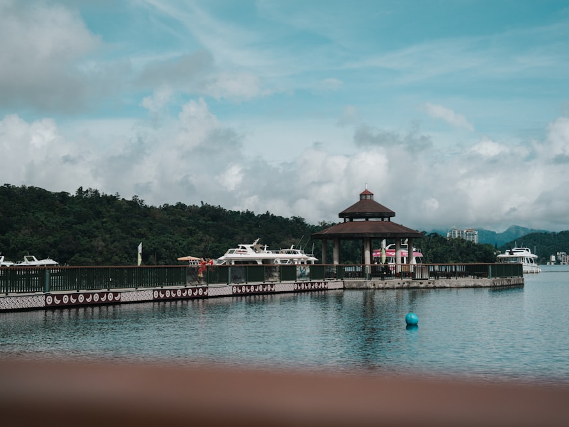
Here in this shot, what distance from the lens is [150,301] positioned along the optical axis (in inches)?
1677

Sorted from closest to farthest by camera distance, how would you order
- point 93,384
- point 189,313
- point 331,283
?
point 93,384 → point 189,313 → point 331,283

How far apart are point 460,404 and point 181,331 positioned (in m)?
15.5

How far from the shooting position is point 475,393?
14706 mm

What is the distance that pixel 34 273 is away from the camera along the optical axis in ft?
121

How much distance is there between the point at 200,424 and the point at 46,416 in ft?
9.98

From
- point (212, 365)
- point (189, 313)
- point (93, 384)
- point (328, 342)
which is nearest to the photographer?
point (93, 384)

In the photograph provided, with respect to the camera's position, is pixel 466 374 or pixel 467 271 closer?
pixel 466 374

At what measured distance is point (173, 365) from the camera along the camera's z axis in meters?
18.3

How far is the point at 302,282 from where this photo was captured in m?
56.9

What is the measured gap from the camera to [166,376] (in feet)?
53.2

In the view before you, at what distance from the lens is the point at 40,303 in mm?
35989

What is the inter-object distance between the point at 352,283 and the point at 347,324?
1253 inches

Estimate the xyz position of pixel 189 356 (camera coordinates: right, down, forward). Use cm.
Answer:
(-294, 440, 2004)

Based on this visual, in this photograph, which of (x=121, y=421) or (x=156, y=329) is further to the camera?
(x=156, y=329)

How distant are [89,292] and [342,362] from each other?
2360cm

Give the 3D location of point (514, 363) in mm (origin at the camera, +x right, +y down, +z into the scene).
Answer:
(6909, 4512, 19411)

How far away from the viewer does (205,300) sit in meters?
45.5

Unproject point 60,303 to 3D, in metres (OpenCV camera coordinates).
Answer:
(-12.72, 5.13, 36.98)

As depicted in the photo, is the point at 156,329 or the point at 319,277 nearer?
the point at 156,329

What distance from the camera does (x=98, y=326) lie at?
91.8 ft

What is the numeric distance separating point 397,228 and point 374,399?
5293 cm

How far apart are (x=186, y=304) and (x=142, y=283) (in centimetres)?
381
